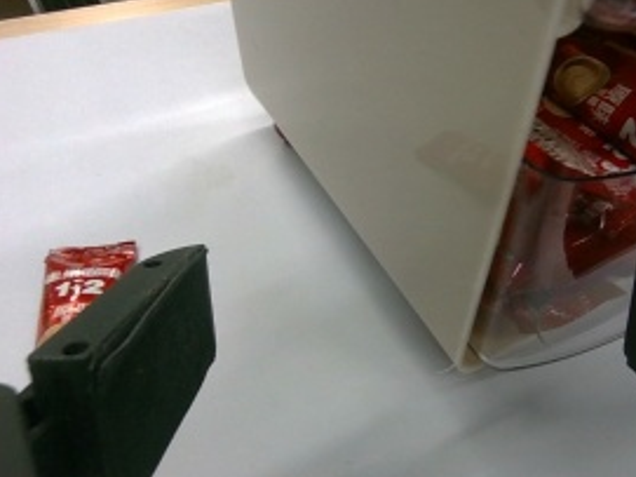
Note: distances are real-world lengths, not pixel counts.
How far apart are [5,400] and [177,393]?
0.085 ft

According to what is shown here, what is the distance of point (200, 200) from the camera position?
20.2cm

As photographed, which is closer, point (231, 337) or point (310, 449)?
point (310, 449)

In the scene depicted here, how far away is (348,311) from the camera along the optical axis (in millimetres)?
160

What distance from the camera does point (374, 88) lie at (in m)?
0.113

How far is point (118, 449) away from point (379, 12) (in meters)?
0.087

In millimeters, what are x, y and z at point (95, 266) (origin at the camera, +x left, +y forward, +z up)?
(70, 170, -9)

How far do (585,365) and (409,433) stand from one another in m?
0.056

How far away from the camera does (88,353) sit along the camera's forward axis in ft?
0.215

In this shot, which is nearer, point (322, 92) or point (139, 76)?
point (322, 92)

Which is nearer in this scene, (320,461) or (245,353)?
(320,461)

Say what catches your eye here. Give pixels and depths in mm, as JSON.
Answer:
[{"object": "sachet", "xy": [78, 287], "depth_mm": 159}, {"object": "cream wall", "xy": [397, 128], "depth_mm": 108}]

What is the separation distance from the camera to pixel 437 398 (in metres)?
0.137

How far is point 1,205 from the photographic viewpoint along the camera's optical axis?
0.207 meters

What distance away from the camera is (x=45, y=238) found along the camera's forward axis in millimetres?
192

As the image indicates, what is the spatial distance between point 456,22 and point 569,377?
0.351 ft

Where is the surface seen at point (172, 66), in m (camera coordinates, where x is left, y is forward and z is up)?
(0.076, 0.280, 0.091)

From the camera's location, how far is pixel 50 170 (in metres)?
0.221
